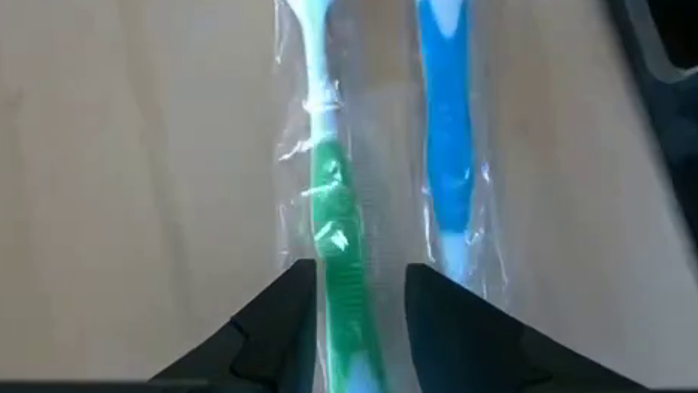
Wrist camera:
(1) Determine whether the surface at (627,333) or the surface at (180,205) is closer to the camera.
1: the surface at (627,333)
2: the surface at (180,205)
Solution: 2
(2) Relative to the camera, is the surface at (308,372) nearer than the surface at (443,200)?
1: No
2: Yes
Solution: 2
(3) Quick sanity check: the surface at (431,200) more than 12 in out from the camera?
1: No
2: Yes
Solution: 1
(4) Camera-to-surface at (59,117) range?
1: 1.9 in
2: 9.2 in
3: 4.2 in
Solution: 3
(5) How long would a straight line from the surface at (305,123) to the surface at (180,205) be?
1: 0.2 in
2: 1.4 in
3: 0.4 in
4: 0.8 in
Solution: 2
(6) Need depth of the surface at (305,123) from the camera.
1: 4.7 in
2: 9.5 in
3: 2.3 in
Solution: 1
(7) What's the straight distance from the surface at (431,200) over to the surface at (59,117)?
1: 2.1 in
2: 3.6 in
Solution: 2
